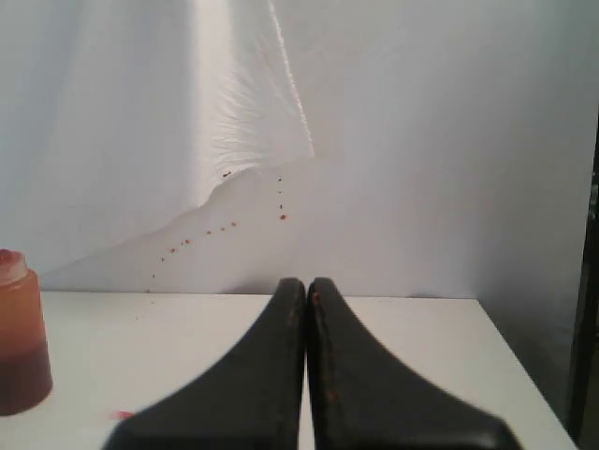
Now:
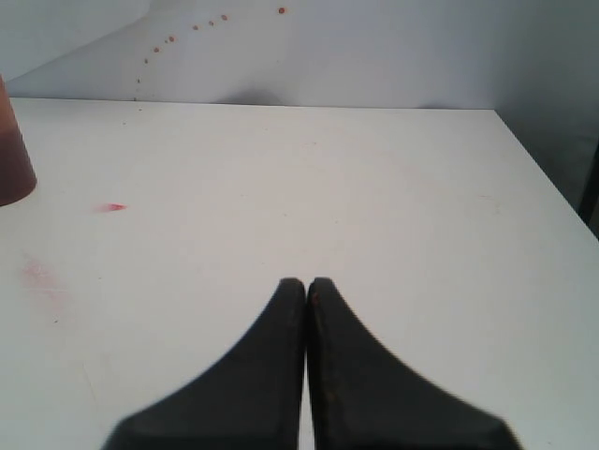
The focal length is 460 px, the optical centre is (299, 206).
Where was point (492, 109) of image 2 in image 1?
[475, 298]
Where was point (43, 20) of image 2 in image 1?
[77, 227]
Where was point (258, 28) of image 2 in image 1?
[262, 232]
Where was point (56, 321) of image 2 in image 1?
out of view
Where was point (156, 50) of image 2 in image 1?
[173, 250]
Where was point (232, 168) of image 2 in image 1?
hidden
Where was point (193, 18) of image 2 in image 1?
[206, 225]
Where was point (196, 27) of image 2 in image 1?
[209, 232]
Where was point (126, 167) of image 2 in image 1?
[137, 367]
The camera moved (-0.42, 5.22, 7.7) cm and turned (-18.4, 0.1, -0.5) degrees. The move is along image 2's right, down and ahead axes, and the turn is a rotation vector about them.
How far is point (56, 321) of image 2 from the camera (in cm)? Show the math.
Same point in image 1: out of view, so can't triangulate
Depth ≈ 34.9 cm
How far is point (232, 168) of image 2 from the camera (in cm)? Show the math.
Same point in image 1: hidden, so can't triangulate
Depth ≈ 55.1 cm
